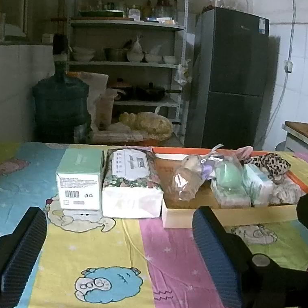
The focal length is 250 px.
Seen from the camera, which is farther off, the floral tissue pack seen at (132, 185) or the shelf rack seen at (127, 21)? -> The shelf rack
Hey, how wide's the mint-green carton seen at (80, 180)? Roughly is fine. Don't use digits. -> Seven centimetres
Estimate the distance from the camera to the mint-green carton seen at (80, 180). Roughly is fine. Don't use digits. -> Thirty-six centimetres
